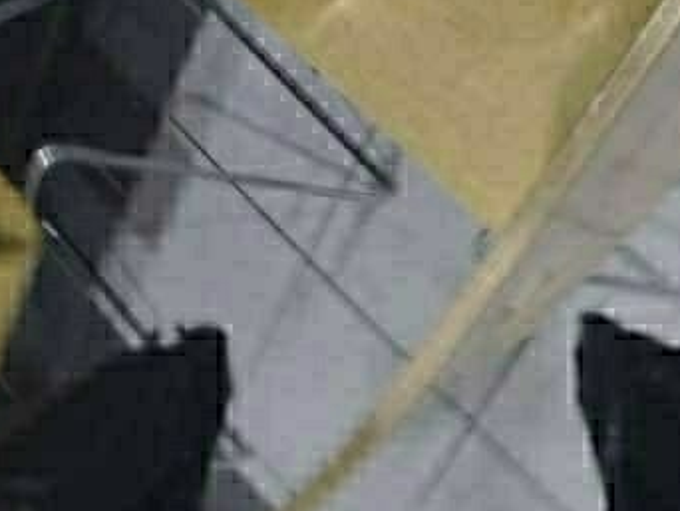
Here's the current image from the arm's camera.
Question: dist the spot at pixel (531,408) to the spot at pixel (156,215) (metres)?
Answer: around 0.59 m

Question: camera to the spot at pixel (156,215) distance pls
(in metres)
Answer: around 1.68 m

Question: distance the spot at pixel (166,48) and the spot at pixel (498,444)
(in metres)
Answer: around 0.64 m

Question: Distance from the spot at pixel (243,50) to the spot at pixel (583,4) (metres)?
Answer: around 0.83 m

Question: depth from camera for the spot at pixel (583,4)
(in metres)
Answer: around 0.75 m

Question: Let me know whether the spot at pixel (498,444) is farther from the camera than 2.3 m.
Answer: no

